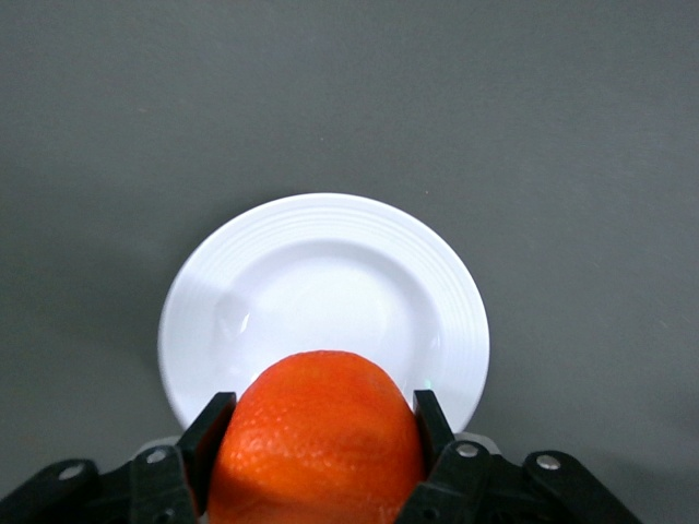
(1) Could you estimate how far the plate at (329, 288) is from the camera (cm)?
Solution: I'd estimate 29.1 centimetres.
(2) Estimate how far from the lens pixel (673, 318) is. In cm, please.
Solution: 31.5 centimetres from the camera.
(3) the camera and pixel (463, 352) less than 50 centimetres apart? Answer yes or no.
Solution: yes
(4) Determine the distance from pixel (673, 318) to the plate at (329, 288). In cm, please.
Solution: roughly 25.9 centimetres
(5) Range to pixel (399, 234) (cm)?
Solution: Approximately 26.8 centimetres.
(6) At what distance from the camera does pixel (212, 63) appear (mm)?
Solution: 268 millimetres from the camera.
